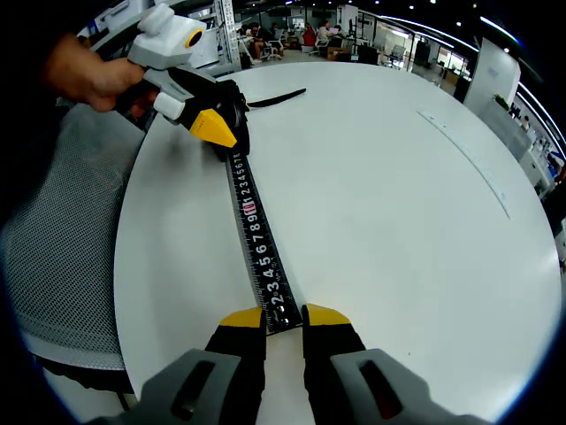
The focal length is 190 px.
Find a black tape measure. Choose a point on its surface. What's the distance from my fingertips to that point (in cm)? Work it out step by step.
Where the fingertips would meet: pixel (291, 304), depth ≈ 12.5 cm
Black tape measure: pixel (276, 298), depth ≈ 11.6 cm
Ahead = object depth - fingertip depth = 11.6 - 12.5 = -0.9 cm
Right of the fingertips ≈ -1.1 cm
Down from the fingertips ≈ -0.9 cm
Straight-line distance = √(ahead² + right² + down²) = √((-0.9)² + (-1.1)² + (-0.9)²) = 1.7 cm
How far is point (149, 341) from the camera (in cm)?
10.8
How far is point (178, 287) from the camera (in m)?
0.137
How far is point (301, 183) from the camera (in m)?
0.187
